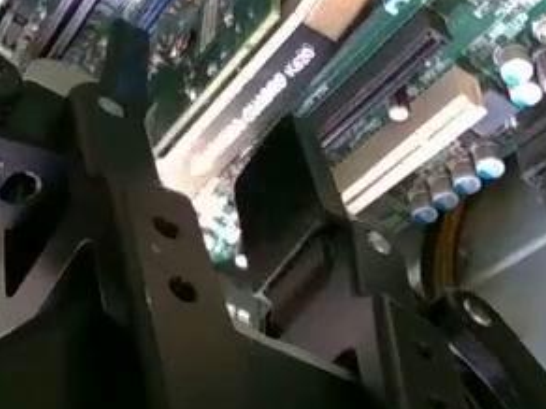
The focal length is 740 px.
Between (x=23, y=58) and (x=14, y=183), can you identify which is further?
(x=23, y=58)

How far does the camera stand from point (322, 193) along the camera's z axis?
0.129 metres

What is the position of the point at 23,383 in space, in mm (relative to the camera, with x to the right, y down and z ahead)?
(-23, 17, 69)

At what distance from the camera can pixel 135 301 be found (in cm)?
7.7

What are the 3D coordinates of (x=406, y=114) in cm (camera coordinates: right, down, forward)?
(3.6, -2.5, 21.0)

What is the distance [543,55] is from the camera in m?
0.205

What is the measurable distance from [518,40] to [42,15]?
0.428 ft

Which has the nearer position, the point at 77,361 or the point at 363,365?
the point at 77,361

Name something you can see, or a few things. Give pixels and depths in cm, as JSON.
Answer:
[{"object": "gpu", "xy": [277, 2], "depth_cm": 12.1}]

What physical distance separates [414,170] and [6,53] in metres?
0.131

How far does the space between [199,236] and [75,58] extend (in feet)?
0.447

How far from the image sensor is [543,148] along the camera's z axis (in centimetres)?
20.8

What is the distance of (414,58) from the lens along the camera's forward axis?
196mm

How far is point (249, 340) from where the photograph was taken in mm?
91

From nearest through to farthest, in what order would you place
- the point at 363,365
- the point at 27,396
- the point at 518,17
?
the point at 27,396 < the point at 363,365 < the point at 518,17

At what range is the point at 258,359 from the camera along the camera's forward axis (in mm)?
90

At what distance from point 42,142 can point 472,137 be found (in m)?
0.158

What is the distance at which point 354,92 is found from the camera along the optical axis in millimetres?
215
